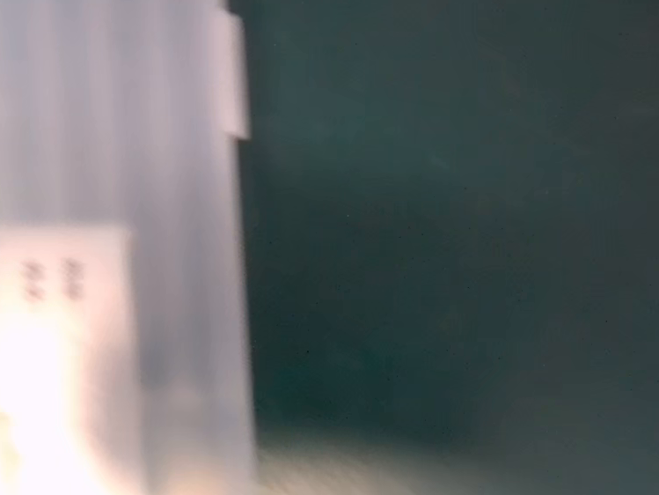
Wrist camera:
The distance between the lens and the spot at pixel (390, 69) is 149 mm.
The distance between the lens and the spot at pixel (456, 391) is 152 mm.
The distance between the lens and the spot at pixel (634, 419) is 158 mm.
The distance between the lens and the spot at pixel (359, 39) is 147 mm.
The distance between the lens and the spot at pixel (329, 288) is 147 mm.
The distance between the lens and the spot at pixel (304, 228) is 146 mm.
